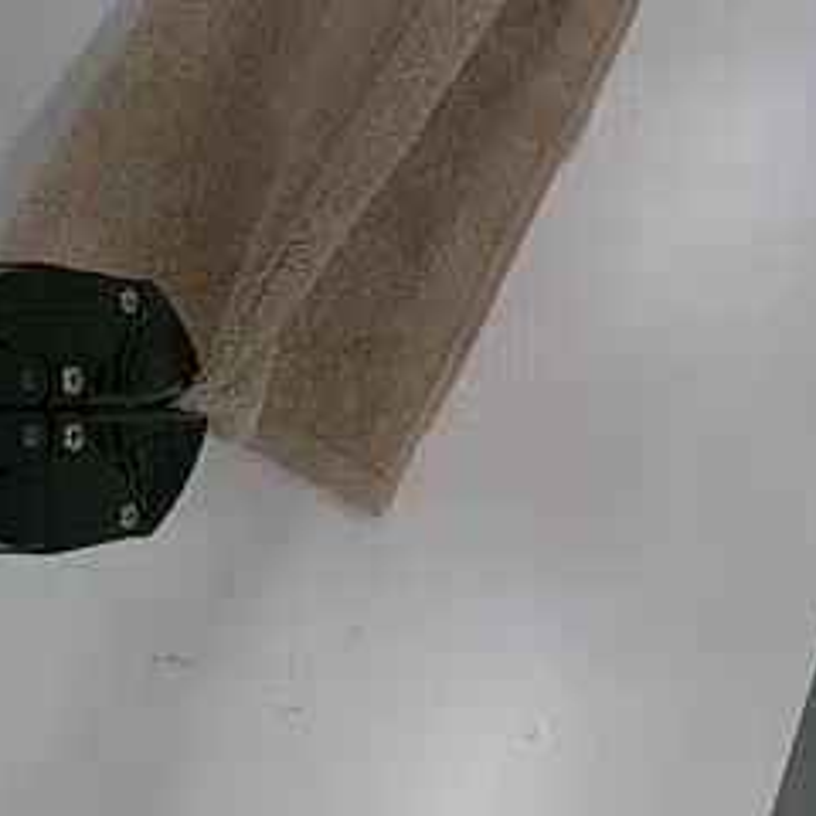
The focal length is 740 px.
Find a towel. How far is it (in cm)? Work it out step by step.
Pixel: (416, 307)
Endpoints: (110, 55), (509, 260)
Size in pixels = √((509 - 110)² + (260 - 55)²) = 449 px
True size ≈ 17.1 cm
Distance from the camera = focal length · true size / size in pixels = 740 · 17.1 / 449 = 28.2 cm
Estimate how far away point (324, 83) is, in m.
0.286
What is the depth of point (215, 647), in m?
0.274
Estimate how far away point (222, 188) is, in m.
0.273
